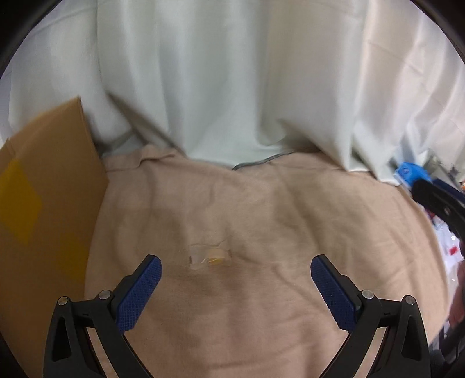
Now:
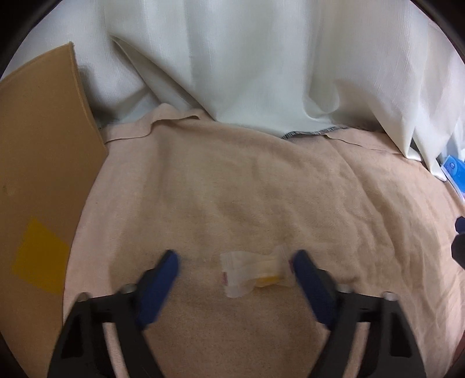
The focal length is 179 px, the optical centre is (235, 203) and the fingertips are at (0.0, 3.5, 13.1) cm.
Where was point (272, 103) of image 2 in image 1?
[229, 139]
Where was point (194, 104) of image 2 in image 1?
[171, 144]
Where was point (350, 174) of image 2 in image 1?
[282, 192]
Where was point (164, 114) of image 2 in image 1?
[149, 153]
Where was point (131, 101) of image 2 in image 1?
[123, 138]
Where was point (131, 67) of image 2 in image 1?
[122, 114]
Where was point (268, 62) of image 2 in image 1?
[224, 109]
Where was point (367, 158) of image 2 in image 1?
[303, 177]
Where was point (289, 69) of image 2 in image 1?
[241, 111]
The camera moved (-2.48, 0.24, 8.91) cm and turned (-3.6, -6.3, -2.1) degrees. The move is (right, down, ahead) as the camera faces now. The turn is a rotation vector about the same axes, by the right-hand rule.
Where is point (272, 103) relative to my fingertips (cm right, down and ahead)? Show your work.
Same point in image 1: (229, 139)
Lens distortion: too large to triangulate
Depth ~ 21.7 cm
Right of the camera ~ 5.2 cm
Down from the camera ~ -13.9 cm
Offset = (right, down, depth) - fingertips = (5.2, -13.9, 21.7) - (0.0, 3.5, 13.1) = (5.2, -17.4, 8.6) cm
Between the fingers? no
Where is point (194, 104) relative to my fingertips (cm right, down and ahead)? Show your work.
Same point in image 1: (171, 144)
Lens distortion: too large to triangulate
Depth ~ 19.9 cm
Right of the camera ~ -5.2 cm
Down from the camera ~ -12.6 cm
Offset = (right, down, depth) - fingertips = (-5.2, -12.6, 19.9) - (0.0, 3.5, 13.1) = (-5.2, -16.1, 6.8) cm
Between the fingers? no
